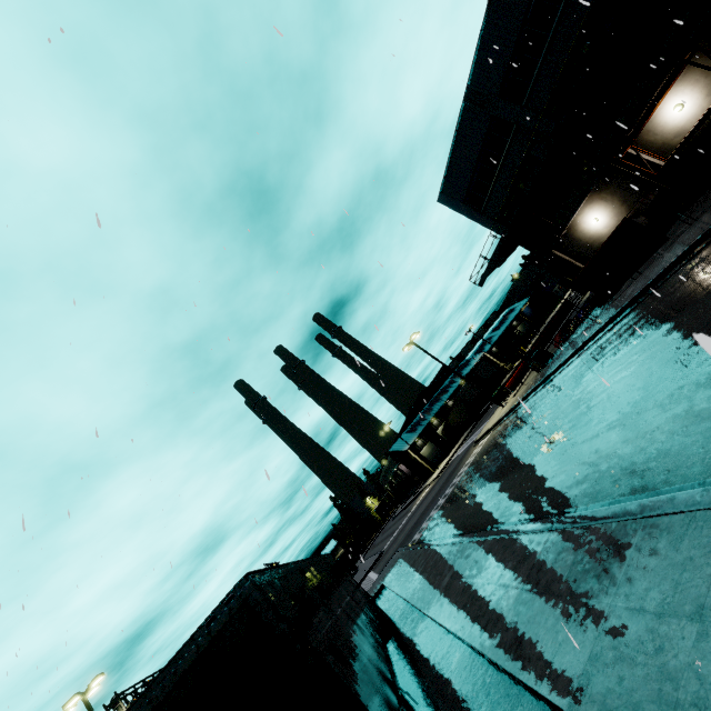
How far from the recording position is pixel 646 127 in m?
19.5

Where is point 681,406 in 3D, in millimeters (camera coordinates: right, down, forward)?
(5897, 914, 6430)

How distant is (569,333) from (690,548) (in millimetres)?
24589

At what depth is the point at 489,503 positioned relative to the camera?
13.9 metres

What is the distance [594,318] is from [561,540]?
731 inches

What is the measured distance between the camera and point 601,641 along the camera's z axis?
4016 mm

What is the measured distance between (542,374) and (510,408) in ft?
13.0

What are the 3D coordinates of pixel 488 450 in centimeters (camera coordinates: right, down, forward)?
(885, 633, 2369)

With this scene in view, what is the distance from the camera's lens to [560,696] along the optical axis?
13.1 ft

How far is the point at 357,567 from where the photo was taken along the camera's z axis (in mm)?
71562

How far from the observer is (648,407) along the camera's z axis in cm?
755

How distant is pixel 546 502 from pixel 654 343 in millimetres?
5328

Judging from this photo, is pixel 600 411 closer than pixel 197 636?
No

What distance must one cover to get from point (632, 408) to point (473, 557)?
227 inches

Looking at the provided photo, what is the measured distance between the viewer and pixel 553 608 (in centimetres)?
521

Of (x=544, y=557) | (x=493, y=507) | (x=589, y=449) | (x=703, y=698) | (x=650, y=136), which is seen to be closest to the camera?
(x=703, y=698)

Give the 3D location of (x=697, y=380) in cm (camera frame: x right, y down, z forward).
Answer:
(629, 46, 655)

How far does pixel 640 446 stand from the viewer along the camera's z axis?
6754mm

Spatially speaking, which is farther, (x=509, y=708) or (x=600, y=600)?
(x=509, y=708)

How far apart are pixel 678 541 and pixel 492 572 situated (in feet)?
16.6

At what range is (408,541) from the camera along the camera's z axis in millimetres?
28672

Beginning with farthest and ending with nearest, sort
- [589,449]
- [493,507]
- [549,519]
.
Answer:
[493,507], [589,449], [549,519]
